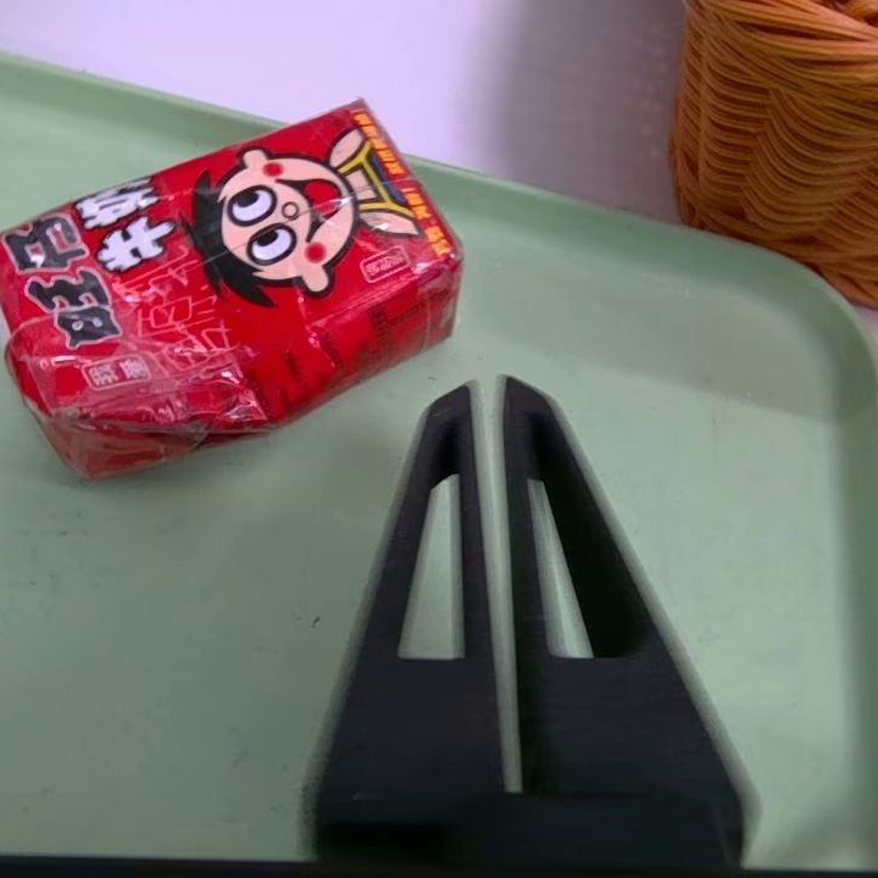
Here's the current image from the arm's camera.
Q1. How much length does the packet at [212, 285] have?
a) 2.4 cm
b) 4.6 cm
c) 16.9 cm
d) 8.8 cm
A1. d

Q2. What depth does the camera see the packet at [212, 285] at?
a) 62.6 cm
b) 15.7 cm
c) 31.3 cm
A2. b

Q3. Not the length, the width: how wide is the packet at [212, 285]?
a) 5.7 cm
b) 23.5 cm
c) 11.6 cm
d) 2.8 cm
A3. a

